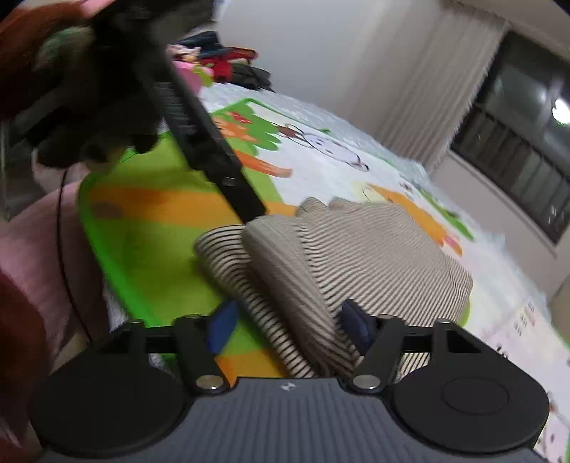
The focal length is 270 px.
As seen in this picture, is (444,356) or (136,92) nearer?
(444,356)

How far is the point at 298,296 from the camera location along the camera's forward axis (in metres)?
0.14

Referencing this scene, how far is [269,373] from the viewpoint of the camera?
0.471 ft

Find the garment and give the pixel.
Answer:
(356, 256)

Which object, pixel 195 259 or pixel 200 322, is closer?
pixel 200 322

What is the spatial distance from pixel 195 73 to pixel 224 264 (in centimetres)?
53.6

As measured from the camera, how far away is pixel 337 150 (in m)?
0.68

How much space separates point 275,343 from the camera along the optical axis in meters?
0.15

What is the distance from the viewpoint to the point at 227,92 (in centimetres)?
78.0

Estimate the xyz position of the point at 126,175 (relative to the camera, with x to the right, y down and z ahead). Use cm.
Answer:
(-16.1, -6.6, 22.2)

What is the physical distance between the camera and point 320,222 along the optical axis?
225mm

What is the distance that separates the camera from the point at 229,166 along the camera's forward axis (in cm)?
13.5

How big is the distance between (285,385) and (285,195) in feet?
0.97

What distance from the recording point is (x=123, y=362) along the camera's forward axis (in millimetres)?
56

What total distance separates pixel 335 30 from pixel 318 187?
1.75m

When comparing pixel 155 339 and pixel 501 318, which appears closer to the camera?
pixel 155 339

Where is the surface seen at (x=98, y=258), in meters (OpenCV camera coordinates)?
(-0.126, 0.011, 0.143)

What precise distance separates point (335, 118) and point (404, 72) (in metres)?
1.26
